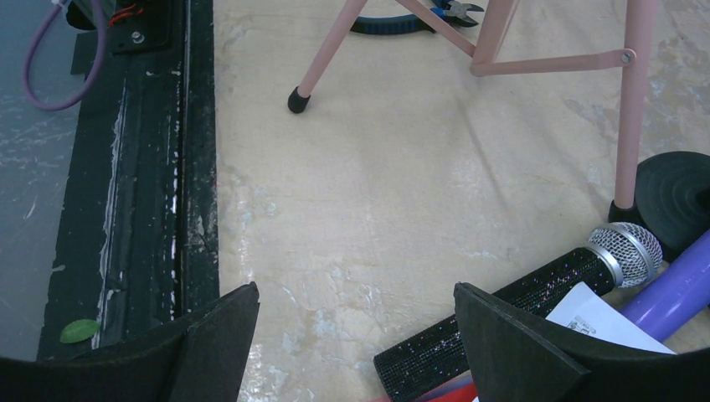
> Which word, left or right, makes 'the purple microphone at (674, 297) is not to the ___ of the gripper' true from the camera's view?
left
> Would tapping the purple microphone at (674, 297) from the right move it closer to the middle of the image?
yes
